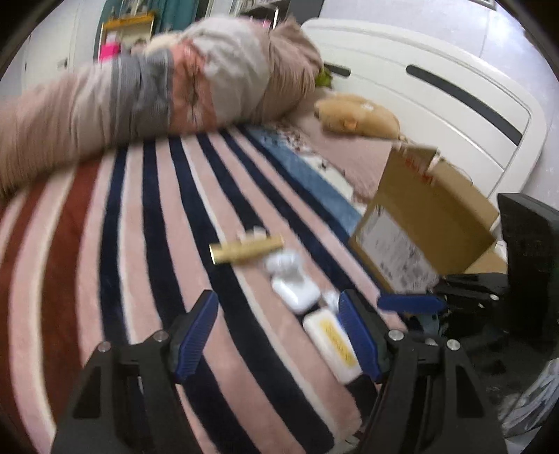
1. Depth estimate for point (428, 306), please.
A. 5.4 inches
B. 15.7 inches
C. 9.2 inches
A
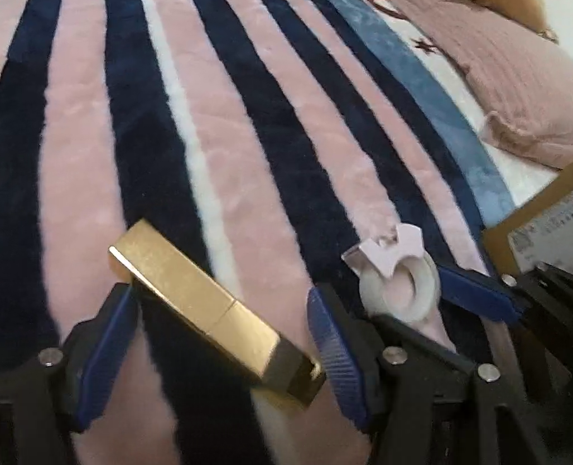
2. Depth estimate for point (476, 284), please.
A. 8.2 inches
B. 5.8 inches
B
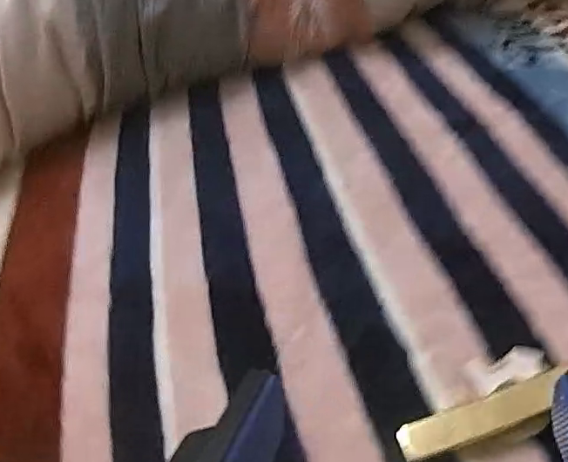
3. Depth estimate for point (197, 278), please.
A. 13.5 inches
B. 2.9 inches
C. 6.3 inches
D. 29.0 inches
A
